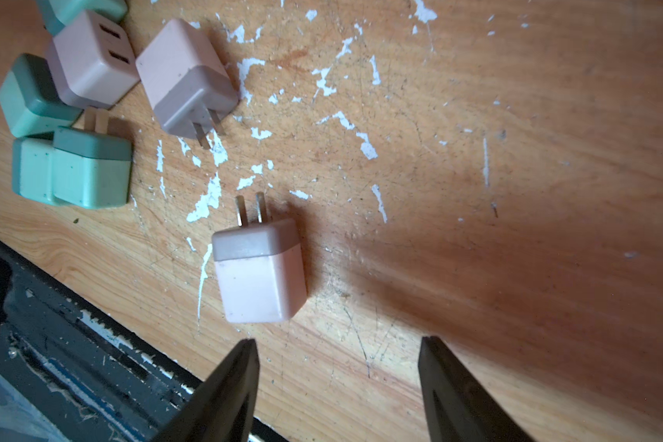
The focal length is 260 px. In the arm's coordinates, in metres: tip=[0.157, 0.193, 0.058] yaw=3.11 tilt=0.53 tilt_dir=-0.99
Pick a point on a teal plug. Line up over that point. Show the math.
Teal plug: pixel (34, 109)
Spot straight below the gripper: (367, 302)
Offset right in the image ≈ -0.231 m
Offset up in the image ≈ 0.106 m
Image right, in the arm's axes = (cos(yaw), sin(yaw)) = (cos(3.11), sin(3.11)) = (-1.000, 0.032)
Image up, in the arm's axes = (-sin(yaw), cos(yaw)) = (-0.032, -1.000)
Move = offset right · image right + offset up · image up = -0.231 · (-1.000, 0.032) + 0.106 · (-0.032, -1.000) = (0.228, -0.113) m
New position = tip + move = (0.157, 0.193) + (0.228, -0.113) = (0.385, 0.080) m
Distance to move = √(0.228² + (-0.113)²) = 0.254 m
Already lined up (within 0.02 m)? 0.254 ≥ 0.02, so no
